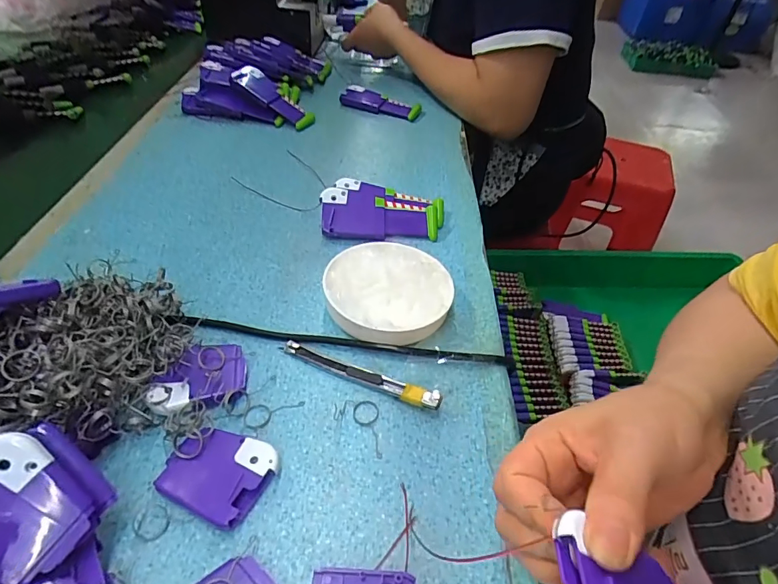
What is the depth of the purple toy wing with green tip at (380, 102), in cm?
68.9
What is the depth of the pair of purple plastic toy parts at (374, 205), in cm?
47.3
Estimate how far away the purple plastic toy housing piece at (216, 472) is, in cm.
27.7
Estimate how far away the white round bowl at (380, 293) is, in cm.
38.3
